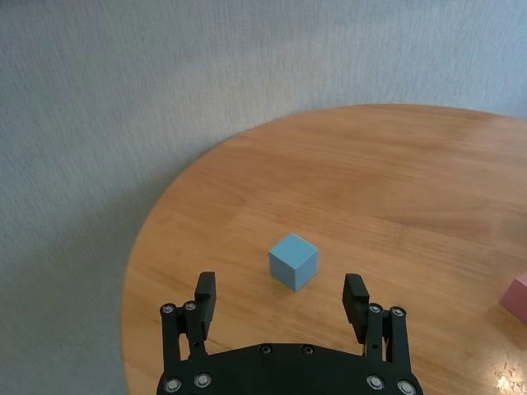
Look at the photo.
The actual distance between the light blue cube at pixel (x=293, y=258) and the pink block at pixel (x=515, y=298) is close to 164 millimeters.
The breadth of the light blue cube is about 40 millimeters.
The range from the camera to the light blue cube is 261 millimeters.
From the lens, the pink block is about 235 millimeters away.
